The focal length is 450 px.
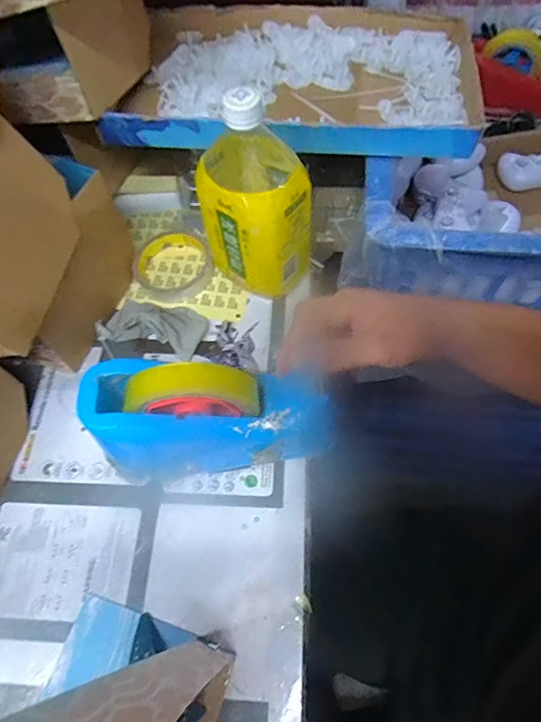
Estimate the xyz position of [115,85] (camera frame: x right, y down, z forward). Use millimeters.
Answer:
(-153, -272, 450)

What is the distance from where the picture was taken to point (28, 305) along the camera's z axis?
1.187ft

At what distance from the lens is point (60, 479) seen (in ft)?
1.37

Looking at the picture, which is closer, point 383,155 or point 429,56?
point 383,155

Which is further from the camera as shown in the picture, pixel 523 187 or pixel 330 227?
pixel 523 187

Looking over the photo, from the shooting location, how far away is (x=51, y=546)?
0.39 meters

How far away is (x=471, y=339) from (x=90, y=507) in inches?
13.73

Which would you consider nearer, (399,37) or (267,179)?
(267,179)

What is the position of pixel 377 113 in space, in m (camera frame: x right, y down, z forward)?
(0.110, -0.255, 0.469)

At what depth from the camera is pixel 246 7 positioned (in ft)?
1.72

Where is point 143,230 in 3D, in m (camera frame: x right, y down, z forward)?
(-0.156, -0.160, 0.560)

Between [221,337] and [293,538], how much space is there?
0.695 feet

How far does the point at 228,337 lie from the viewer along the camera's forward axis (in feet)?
1.57

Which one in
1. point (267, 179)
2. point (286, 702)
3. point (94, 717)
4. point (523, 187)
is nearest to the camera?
point (94, 717)

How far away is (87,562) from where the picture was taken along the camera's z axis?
1.258 ft

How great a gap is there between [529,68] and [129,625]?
1.06 meters

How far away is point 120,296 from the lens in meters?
0.51

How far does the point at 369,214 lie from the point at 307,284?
0.11 meters

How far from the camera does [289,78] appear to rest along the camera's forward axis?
49.6 cm

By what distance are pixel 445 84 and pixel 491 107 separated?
510mm

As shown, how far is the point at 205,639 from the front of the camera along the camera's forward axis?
34.8cm

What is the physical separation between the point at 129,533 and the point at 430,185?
2.213 ft

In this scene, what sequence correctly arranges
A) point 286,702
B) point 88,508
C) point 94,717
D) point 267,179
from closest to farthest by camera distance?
1. point 94,717
2. point 286,702
3. point 88,508
4. point 267,179
